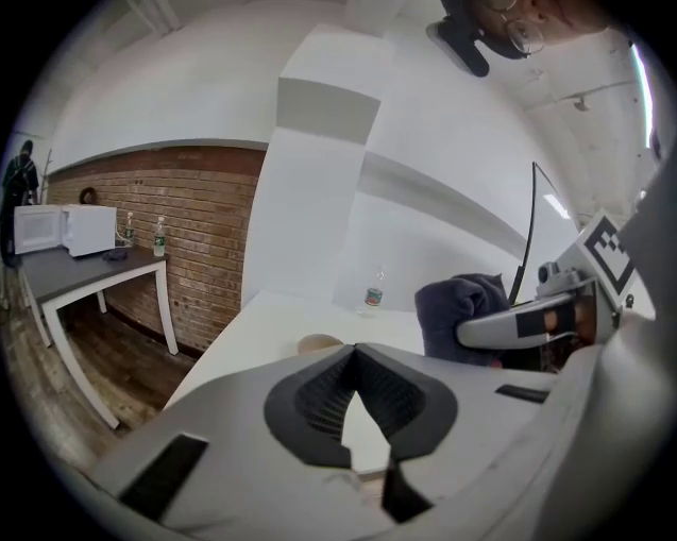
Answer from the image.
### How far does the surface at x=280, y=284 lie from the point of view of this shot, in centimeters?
66 cm

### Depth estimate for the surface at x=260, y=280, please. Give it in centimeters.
65 cm

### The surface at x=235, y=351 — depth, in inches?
12 in

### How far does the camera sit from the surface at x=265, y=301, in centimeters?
57 cm

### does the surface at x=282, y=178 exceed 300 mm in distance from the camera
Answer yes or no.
Yes

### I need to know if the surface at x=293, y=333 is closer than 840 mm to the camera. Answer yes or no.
Yes

